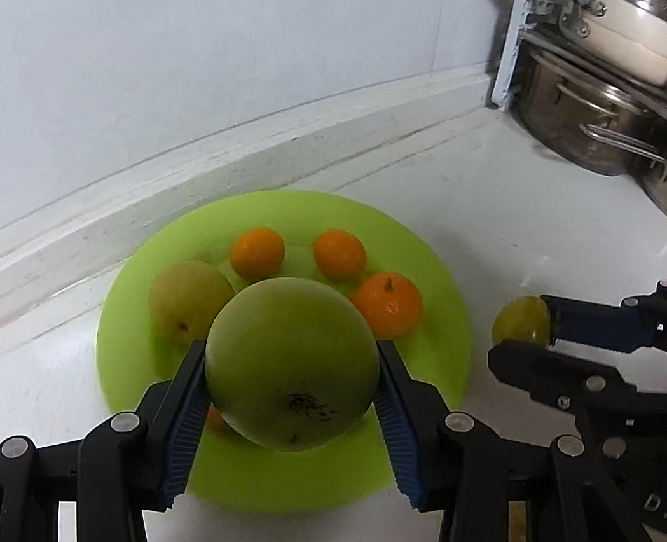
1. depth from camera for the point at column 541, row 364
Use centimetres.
Roughly 12.3 centimetres
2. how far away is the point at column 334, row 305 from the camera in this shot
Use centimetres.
Roughly 10.2 centimetres
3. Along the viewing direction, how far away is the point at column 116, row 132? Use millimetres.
Roughly 212 millimetres
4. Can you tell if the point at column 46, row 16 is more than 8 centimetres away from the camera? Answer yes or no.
Yes
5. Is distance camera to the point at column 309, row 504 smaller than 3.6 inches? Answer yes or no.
No
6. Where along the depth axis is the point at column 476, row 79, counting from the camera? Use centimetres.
Roughly 43.9 centimetres
